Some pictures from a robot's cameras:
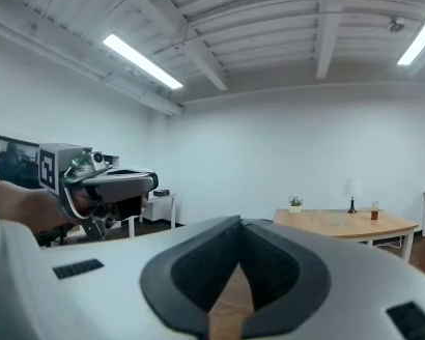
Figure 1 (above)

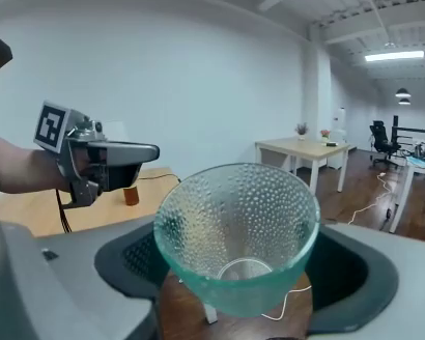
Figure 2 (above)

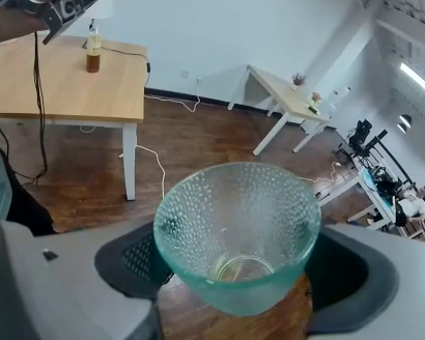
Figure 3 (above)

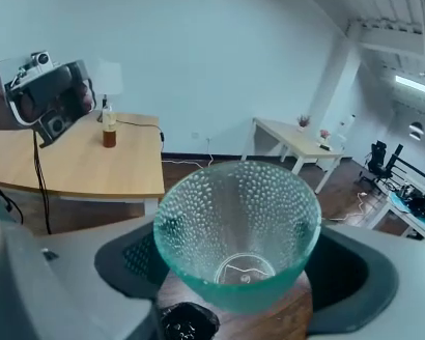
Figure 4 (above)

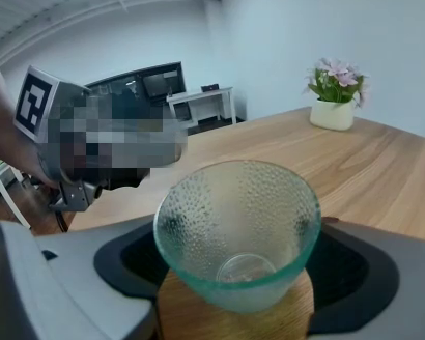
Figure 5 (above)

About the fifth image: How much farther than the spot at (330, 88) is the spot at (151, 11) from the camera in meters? 1.6
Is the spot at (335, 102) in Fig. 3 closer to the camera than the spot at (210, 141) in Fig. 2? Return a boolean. False
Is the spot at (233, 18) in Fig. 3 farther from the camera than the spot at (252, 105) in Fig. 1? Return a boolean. False
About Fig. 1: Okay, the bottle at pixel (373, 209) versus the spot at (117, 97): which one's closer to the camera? bottle at pixel (373, 209)
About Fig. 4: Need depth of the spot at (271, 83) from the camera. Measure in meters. 1.7
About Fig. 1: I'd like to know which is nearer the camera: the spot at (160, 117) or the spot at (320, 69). spot at (320, 69)
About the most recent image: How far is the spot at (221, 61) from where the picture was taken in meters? 2.3
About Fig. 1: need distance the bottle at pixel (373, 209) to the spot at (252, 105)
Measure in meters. 2.2
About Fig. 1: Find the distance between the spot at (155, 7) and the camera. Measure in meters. 1.0
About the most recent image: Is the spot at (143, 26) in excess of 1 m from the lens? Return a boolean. True
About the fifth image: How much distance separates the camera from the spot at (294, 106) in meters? 1.3
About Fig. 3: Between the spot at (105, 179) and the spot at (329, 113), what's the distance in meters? 3.4
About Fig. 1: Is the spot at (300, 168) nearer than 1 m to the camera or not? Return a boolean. False
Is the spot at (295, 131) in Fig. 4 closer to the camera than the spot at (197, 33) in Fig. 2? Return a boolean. False
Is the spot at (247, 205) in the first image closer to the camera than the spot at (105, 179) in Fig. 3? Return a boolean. False
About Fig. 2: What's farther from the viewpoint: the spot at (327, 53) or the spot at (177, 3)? spot at (327, 53)
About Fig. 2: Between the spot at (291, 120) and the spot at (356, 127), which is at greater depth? spot at (356, 127)
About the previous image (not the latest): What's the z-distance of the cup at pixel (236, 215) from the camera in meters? 0.1
